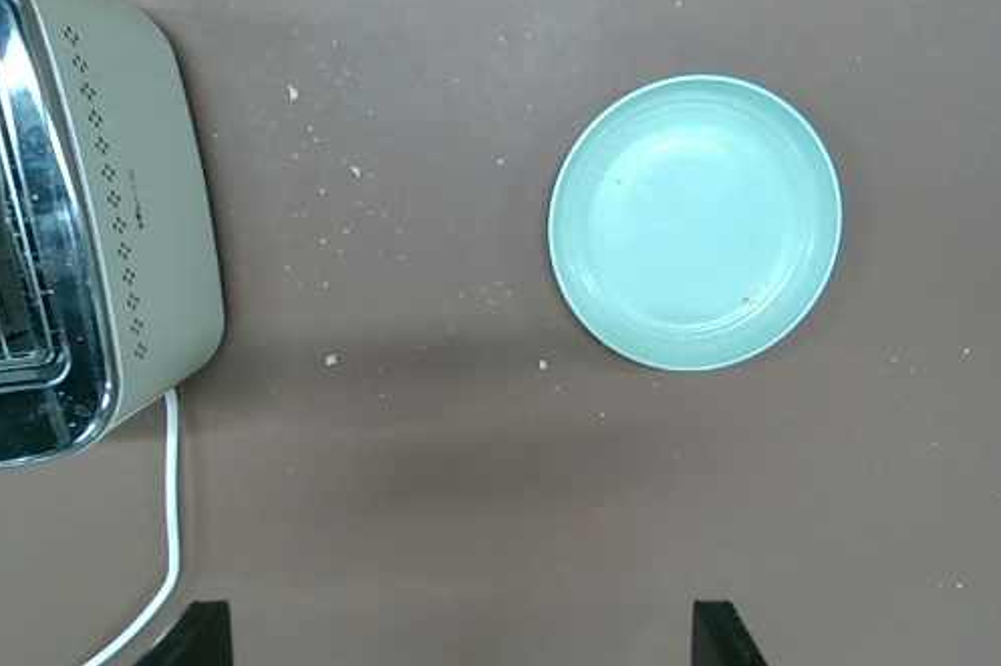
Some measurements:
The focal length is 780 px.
For a 47 centimeters opening, is the blue plate at pixel (x=697, y=208) narrow enough?
(A) No
(B) Yes
-> (B)
distance from camera to the blue plate at pixel (x=697, y=208)?
(A) 54 centimeters
(B) 36 centimeters
-> (A)
how far between the toaster at pixel (x=45, y=278) and the blue plate at pixel (x=697, y=208)
(A) 72 centimeters
(B) 21 centimeters
(C) 132 centimeters
(D) 39 centimeters
-> (D)
